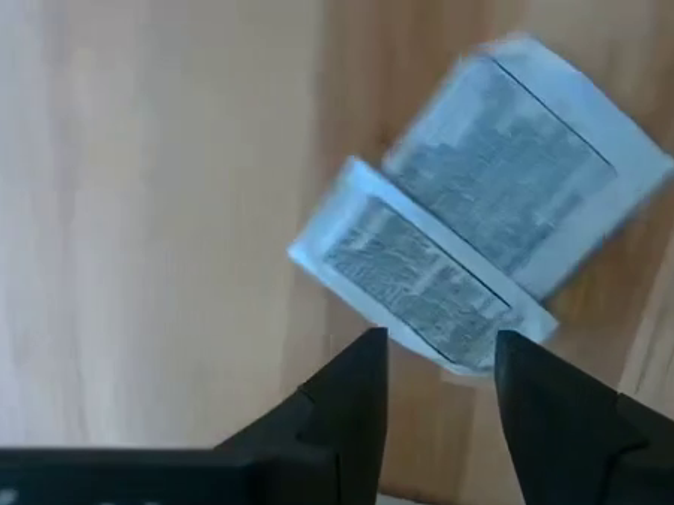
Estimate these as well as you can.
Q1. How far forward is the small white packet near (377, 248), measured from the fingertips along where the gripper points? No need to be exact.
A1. 2 cm

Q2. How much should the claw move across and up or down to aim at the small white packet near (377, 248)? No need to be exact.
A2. left: 2 cm; up: 2 cm

